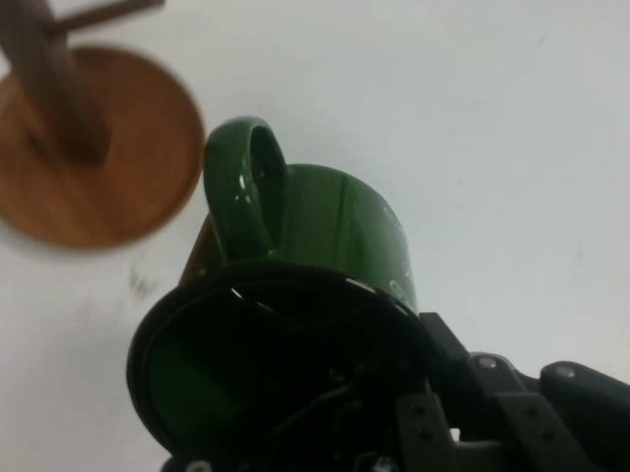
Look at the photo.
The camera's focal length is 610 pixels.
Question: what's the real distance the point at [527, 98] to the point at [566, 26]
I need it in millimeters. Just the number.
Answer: 82

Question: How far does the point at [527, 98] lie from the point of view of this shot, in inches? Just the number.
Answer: 18.7

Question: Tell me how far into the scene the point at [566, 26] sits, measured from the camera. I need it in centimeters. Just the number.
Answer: 50.1

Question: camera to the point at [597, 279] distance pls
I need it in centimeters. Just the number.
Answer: 43.3

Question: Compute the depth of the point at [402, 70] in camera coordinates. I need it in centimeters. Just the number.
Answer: 47.0

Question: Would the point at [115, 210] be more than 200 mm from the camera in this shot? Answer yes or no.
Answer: yes

